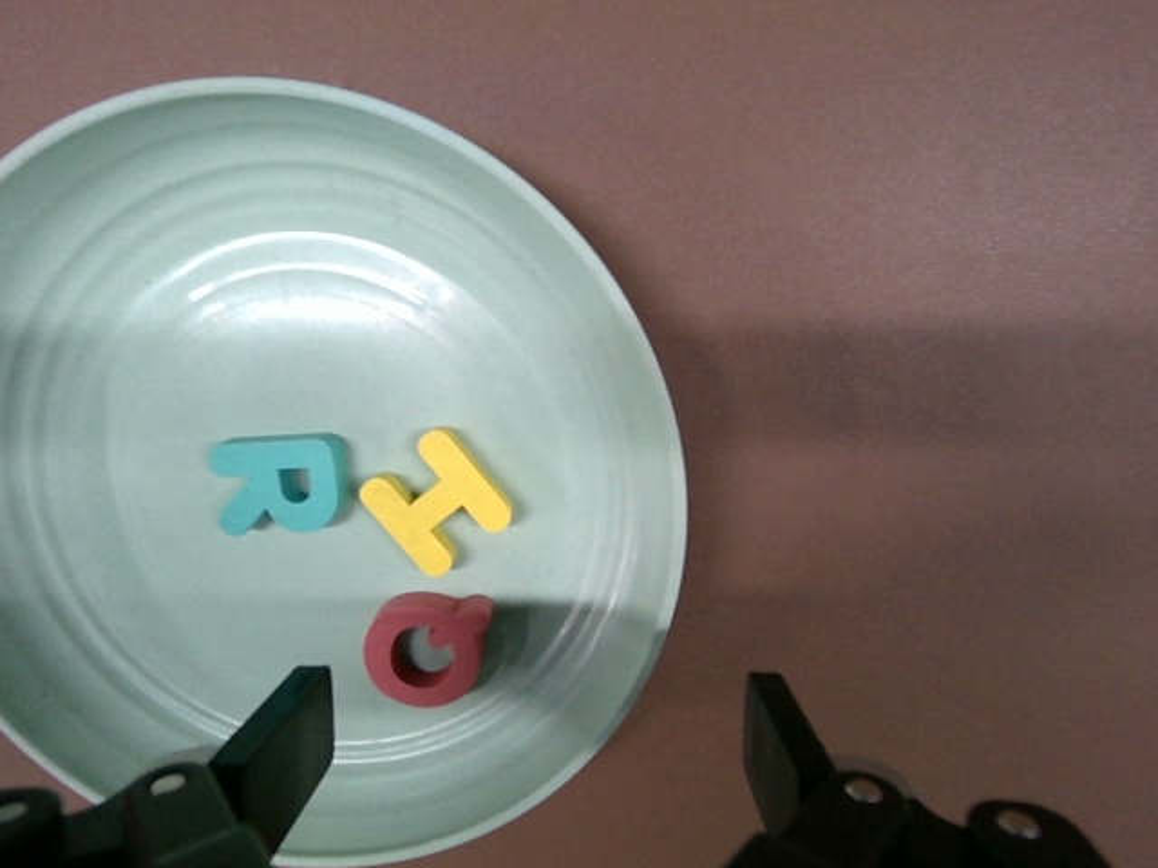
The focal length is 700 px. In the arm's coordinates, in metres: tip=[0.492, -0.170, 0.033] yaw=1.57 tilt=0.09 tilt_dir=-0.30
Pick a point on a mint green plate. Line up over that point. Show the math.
Mint green plate: pixel (243, 257)
Spot straight below the gripper: (550, 647)
Offset right in the picture ≈ -0.077 m
Offset up in the picture ≈ 0.107 m
Picture right, in the arm's axes = (cos(yaw), sin(yaw)) = (cos(1.57), sin(1.57)) = (0.001, 1.000)
Picture up, in the arm's axes = (-sin(yaw), cos(yaw)) = (-1.000, 0.001)
Move = offset right × picture right + offset up × picture up = -0.077 × (0.001, 1.000) + 0.107 × (-1.000, 0.001) = (-0.107, -0.077) m
Goal = tip + move = (0.492, -0.170) + (-0.107, -0.077) = (0.385, -0.247) m
Distance to move = √((-0.107)² + (-0.077)²) = 0.132 m
Lined up to begin with (within 0.02 m)? 0.132 ≥ 0.02, so no
